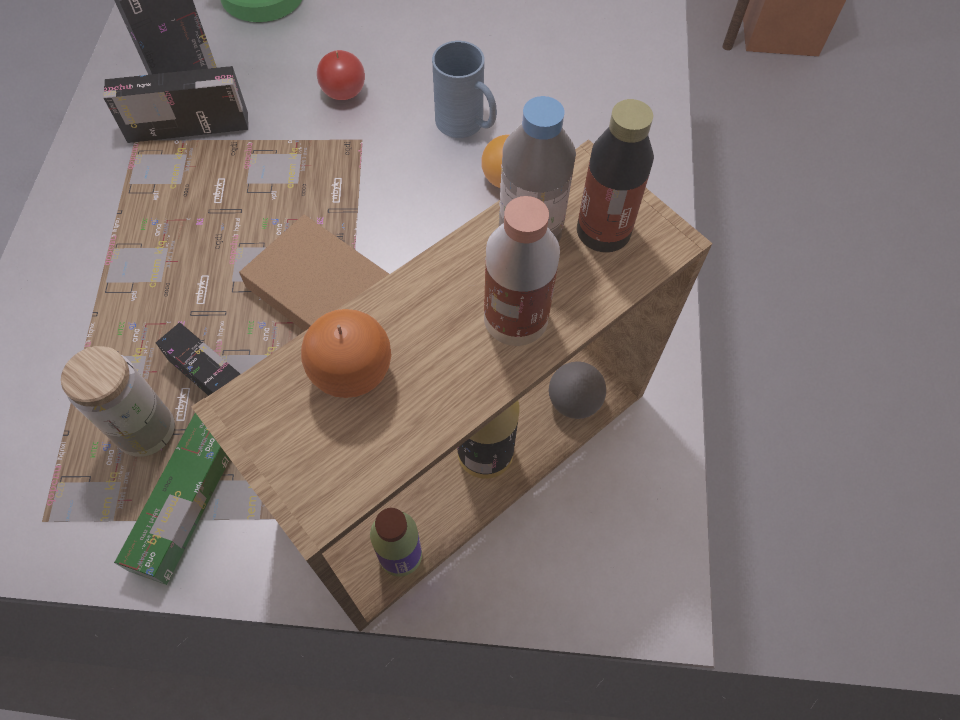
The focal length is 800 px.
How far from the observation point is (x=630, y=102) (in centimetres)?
58.3

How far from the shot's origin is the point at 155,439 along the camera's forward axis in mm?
905

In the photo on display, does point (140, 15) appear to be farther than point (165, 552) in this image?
Yes

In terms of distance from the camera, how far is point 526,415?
94.6 cm

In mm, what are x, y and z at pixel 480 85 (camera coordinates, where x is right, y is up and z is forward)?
(1, 371, 1077)

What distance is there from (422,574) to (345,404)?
31.3 centimetres

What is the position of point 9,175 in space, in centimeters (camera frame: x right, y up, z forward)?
(-113.5, 44.5, 192.1)

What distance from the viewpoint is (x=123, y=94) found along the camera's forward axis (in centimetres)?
107.5

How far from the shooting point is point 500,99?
1199 millimetres

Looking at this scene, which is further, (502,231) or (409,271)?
(409,271)

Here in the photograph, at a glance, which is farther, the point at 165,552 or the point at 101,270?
the point at 101,270

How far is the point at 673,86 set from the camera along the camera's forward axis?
47.85 inches

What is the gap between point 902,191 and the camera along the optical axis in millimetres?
1933

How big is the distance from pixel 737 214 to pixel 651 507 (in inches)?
46.75

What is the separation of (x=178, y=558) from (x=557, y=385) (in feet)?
1.504

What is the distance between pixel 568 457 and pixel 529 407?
0.075 m

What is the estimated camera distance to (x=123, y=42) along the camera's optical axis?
49.00 inches
